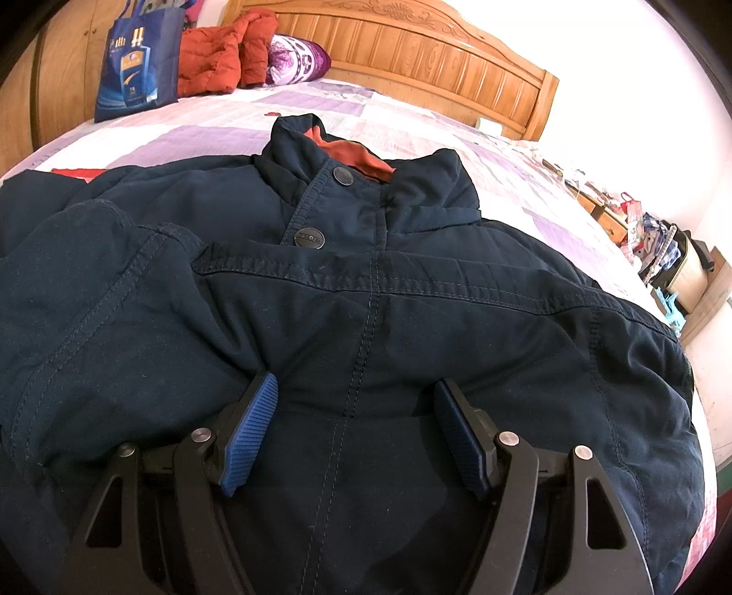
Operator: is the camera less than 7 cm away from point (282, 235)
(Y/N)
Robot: N
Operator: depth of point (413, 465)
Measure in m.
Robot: 0.092 m
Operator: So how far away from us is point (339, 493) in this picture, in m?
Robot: 0.083 m
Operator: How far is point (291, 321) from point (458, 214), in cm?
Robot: 14.8 cm
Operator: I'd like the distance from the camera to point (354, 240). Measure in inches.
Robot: 6.3 in
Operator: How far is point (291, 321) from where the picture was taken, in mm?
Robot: 111 mm
